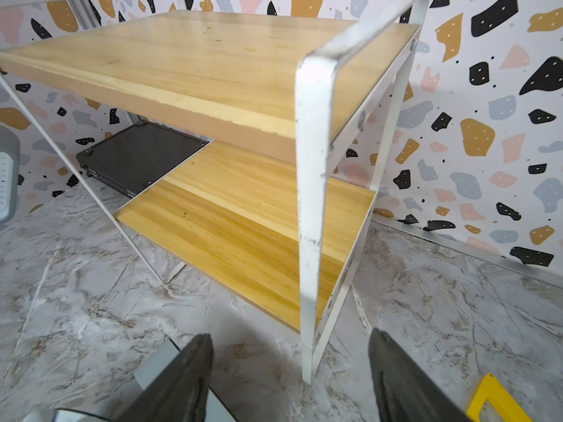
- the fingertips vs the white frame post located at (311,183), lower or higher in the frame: lower
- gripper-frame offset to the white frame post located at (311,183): right 0.6 cm, then up 5.7 cm, then forward 1.8 cm
